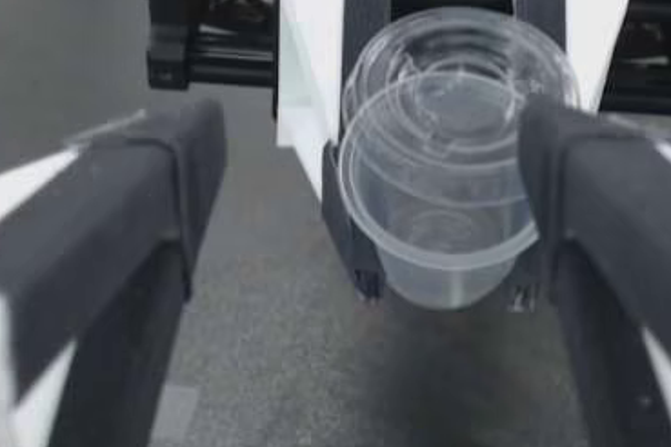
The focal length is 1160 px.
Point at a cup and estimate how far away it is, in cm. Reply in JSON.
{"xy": [444, 164], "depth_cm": 21.3}
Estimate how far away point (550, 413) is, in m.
0.382
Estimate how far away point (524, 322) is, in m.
0.415
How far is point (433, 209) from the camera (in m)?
0.216
